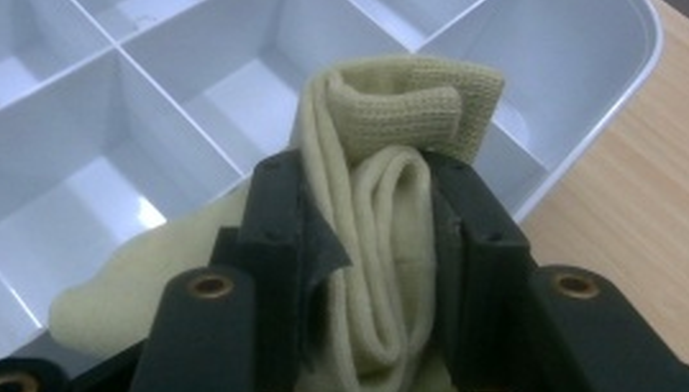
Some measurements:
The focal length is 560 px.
Operator: Which one is farther, camera-wise: the spot at [324, 295] or the spot at [664, 331]?
Robot: the spot at [664, 331]
Operator: Is the spot at [44, 60] or is the spot at [641, 188] the farther one from the camera?
Robot: the spot at [641, 188]
Operator: Say the depth of the spot at [70, 139].
Robot: 0.187 m
Operator: Tell me how far into the scene the spot at [83, 185] sits, measured from the camera.
Robot: 0.204 m
Operator: Report the depth value at the spot at [646, 39].
Robot: 0.201 m
Operator: Distance, the spot at [641, 188] to the spot at [664, 331]?
Robot: 0.067 m
